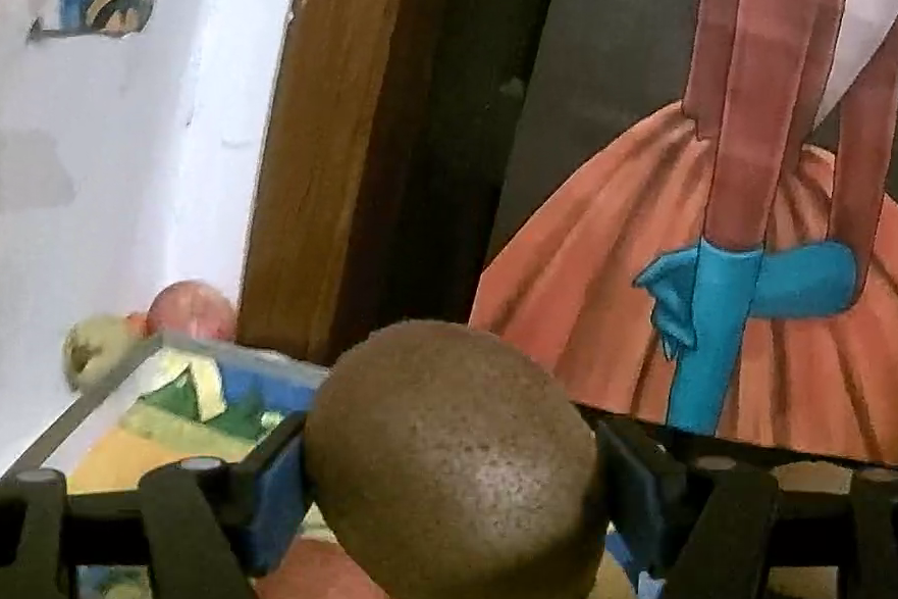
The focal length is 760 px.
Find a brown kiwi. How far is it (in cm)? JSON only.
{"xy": [453, 466], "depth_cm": 11.9}
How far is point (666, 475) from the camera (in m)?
0.110
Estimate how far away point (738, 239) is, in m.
0.762
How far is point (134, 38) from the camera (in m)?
0.443
